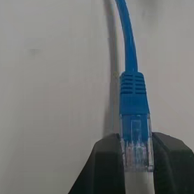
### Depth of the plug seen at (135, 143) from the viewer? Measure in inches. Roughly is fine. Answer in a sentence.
Looking through the camera, the plug seen at (135, 143) is about 4 inches away.

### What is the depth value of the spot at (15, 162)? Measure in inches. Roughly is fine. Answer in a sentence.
The distance from the camera to the spot at (15, 162) is 4 inches.

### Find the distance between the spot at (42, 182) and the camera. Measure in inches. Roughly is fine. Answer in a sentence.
In this image, the depth of the spot at (42, 182) is roughly 4 inches.

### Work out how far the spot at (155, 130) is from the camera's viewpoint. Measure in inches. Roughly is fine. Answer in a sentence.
From the lens, the spot at (155, 130) is about 5 inches away.

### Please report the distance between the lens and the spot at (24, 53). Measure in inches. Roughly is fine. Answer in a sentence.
The spot at (24, 53) appears at a camera distance of 6 inches.

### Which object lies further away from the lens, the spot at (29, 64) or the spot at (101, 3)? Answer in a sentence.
Comparing how far the spot at (29, 64) and the spot at (101, 3) are from the camera, the farther is the spot at (101, 3).

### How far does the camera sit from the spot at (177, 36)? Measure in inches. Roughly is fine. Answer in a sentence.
The spot at (177, 36) has a depth from the camera of 6 inches.

